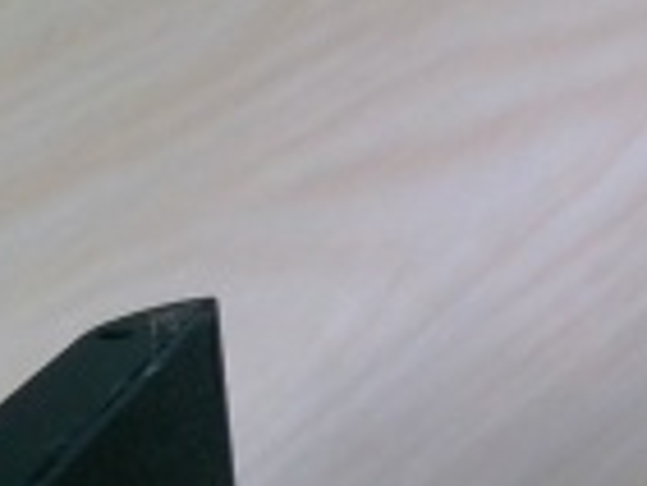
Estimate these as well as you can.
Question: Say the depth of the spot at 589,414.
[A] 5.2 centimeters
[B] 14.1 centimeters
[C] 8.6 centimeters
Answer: [B] 14.1 centimeters

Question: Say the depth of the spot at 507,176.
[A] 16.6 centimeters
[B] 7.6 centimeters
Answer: [A] 16.6 centimeters

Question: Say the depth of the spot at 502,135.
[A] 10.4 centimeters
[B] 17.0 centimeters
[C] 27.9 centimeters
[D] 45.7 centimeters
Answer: [B] 17.0 centimeters

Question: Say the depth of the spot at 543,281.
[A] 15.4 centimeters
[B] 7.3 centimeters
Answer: [A] 15.4 centimeters

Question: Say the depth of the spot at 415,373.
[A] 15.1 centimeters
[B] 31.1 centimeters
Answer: [A] 15.1 centimeters

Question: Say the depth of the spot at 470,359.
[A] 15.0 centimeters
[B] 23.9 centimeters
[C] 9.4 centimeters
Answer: [A] 15.0 centimeters

